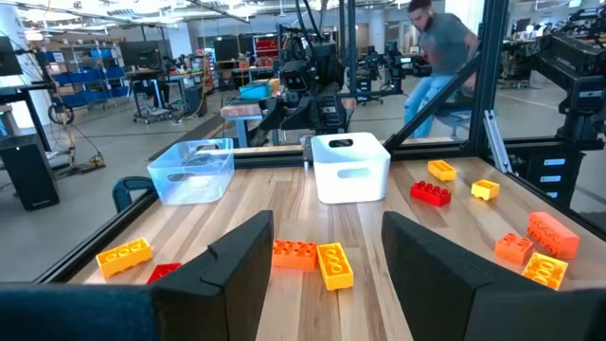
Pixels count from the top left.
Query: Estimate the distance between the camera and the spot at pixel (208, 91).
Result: 15.1 ft.
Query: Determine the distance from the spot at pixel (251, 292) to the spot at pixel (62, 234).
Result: 9.0 ft.
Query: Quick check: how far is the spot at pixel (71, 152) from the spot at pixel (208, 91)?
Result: 6.3 ft.
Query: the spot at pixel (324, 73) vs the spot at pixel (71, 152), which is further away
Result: The spot at pixel (71, 152).
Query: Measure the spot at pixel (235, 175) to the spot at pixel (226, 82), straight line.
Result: 13.5 ft.
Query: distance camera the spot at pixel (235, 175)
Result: 2.4 ft.
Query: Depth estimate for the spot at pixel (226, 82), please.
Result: 14.8 ft.
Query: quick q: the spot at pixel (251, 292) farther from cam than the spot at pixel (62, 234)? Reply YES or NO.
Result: NO.
